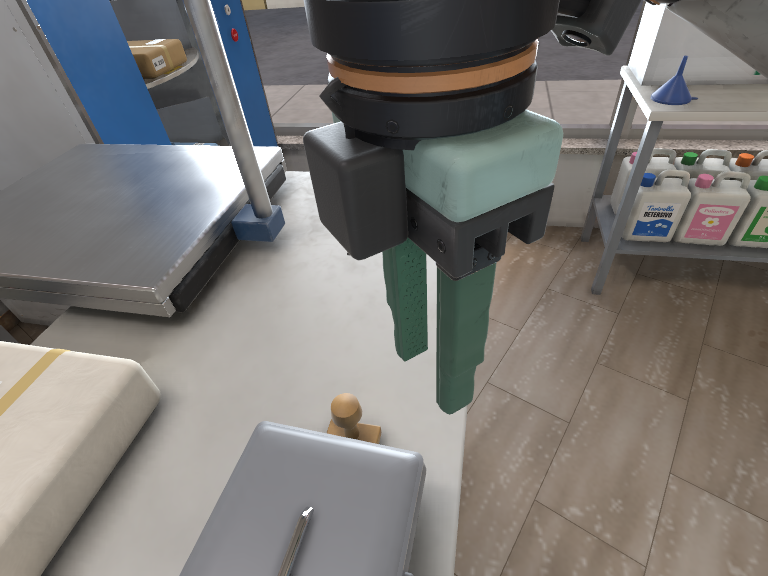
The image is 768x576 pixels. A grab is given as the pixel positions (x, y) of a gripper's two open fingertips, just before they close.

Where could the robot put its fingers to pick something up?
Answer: [[323, 428], [372, 413]]

